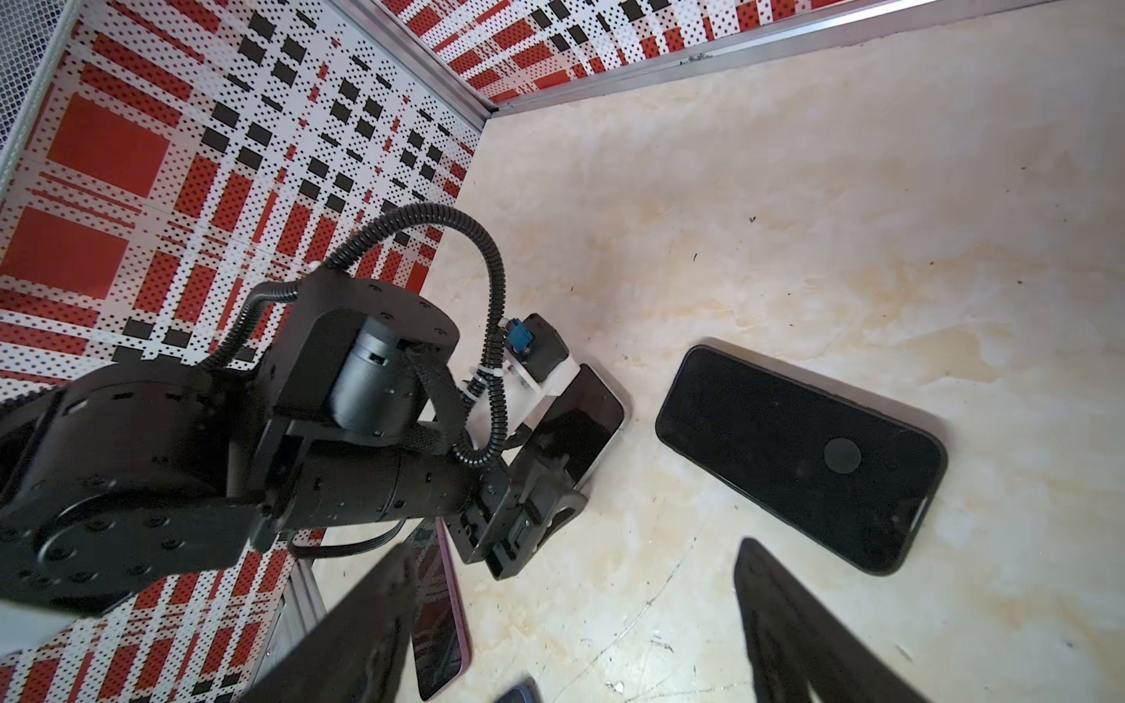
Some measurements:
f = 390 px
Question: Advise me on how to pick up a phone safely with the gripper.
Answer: Grip it gently by its long side edges and avoid pressing on the glass screen.

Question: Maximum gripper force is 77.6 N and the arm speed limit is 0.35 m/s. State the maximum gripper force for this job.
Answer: The maximum gripper force is 77.6 N.

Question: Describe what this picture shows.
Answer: A black robot arm with a ribbed cable reaches over a cream, marble-patterned surface with several phones on it, beside perforated panels in a red, white and black plaid pattern.

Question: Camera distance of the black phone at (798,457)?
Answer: The black phone at (798,457) appears at a camera distance of 229 mm.

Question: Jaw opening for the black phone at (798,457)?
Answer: The black phone at (798,457) has a width of 74 mm.

